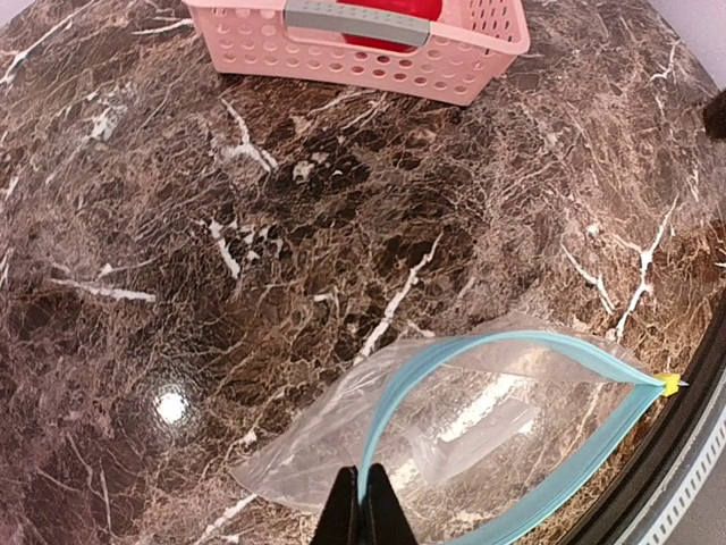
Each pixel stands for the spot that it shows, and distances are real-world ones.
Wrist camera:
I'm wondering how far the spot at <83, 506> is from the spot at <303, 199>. Roughly 0.258 meters.
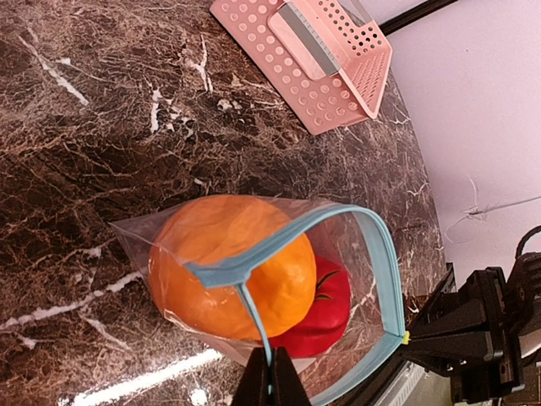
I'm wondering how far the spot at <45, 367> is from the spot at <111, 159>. Roughly 0.139 meters.
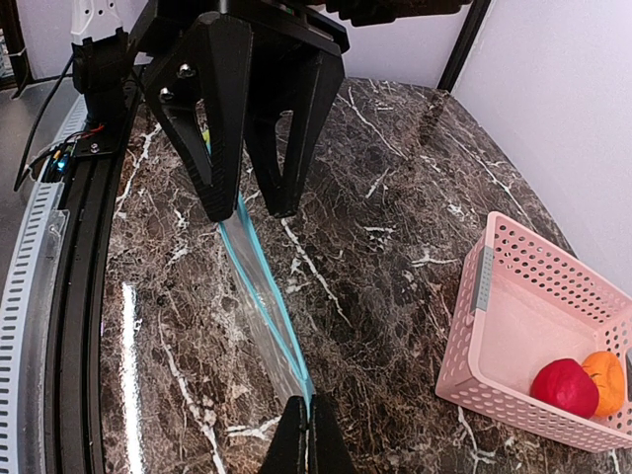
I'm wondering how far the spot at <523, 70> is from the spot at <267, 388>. Roughly 0.754 meters.
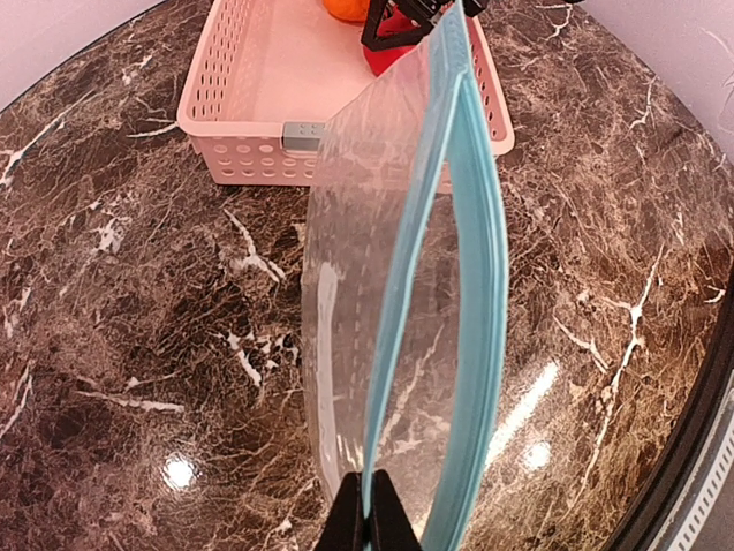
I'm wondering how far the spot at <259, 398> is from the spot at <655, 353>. Roughly 0.342 meters.
